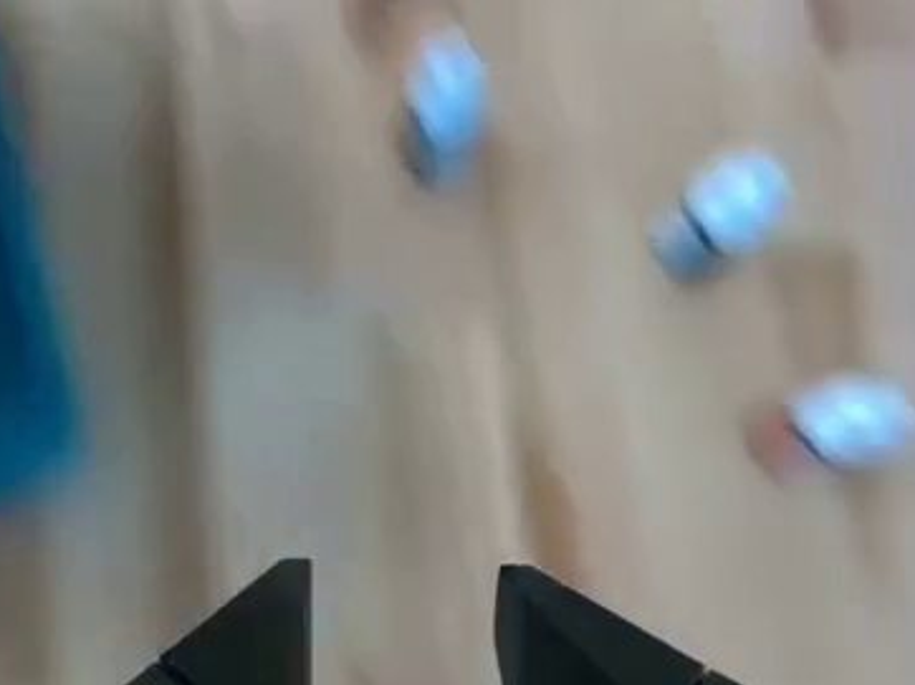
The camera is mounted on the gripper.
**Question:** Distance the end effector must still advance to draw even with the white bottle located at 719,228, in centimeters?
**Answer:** About 14.7 centimeters, forward only.

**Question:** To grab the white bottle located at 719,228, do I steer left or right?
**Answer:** Right for the white bottle located at 719,228.

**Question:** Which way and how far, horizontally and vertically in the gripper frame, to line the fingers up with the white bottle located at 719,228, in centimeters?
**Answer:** The gripper should go 9.7 centimeters right and 3.9 centimeters up.

